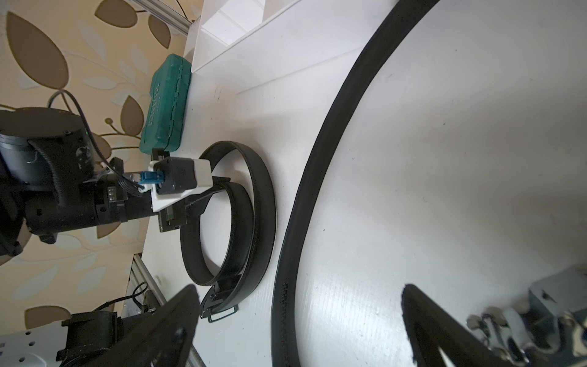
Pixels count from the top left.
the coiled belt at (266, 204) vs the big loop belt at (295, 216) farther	the coiled belt
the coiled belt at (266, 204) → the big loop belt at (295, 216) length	2.1 inches
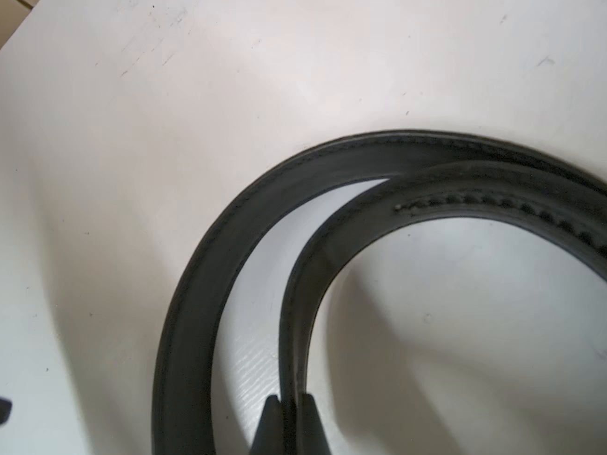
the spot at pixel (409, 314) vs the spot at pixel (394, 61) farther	the spot at pixel (394, 61)
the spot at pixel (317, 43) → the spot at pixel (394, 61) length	1.9 inches
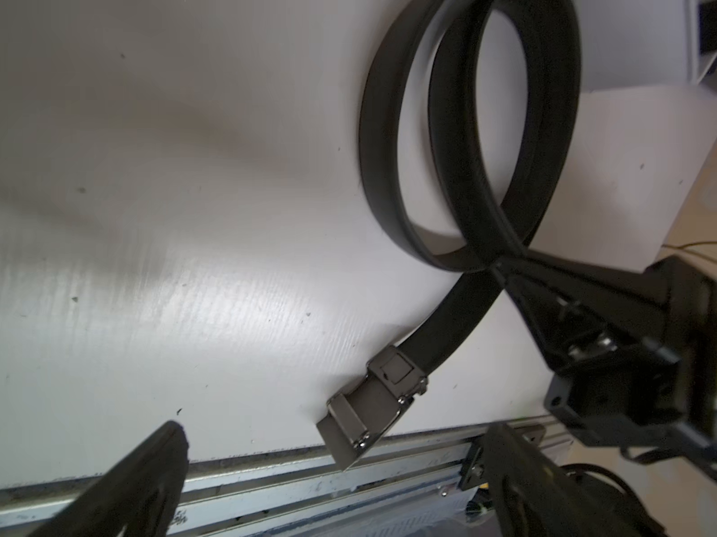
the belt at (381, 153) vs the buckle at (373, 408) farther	the buckle
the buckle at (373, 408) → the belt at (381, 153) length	6.4 inches
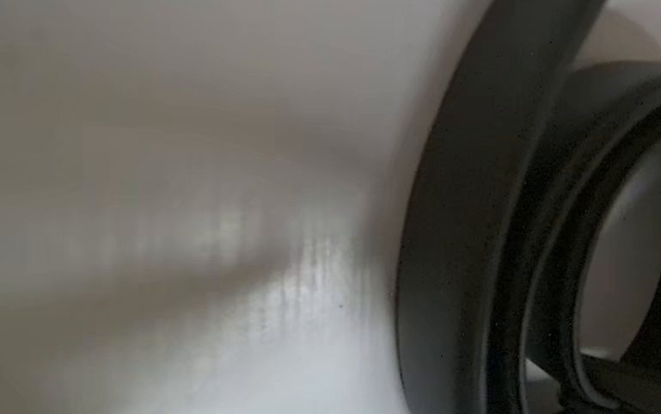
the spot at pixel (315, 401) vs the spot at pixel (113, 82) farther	the spot at pixel (315, 401)
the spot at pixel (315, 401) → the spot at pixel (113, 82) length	3.2 inches
